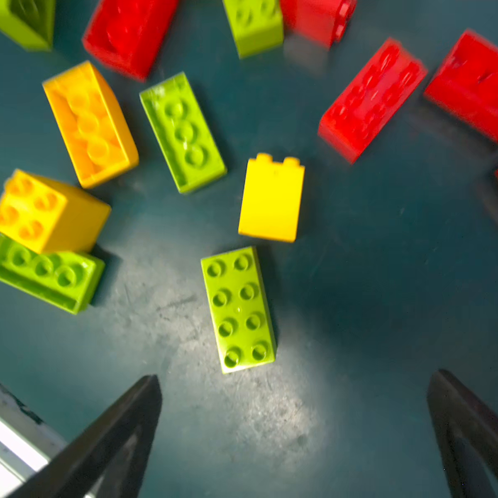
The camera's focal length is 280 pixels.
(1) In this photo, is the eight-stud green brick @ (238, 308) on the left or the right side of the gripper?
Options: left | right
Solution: left
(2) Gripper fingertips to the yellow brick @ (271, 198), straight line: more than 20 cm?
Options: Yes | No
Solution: No
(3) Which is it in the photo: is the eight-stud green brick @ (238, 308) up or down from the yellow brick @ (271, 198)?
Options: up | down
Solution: down
